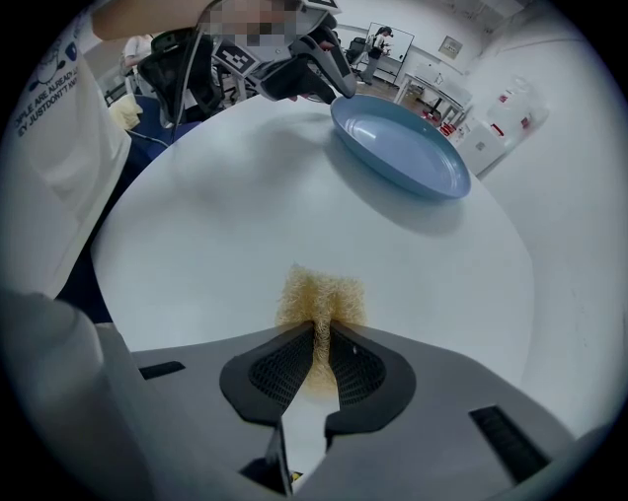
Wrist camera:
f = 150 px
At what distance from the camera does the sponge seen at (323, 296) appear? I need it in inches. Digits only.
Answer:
4.3
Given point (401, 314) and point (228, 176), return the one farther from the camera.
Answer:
point (228, 176)
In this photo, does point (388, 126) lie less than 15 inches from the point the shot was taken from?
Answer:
Yes
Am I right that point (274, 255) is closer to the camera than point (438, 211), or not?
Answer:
Yes
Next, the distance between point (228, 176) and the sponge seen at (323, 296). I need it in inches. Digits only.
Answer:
6.3
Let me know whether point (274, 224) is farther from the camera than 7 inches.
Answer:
No
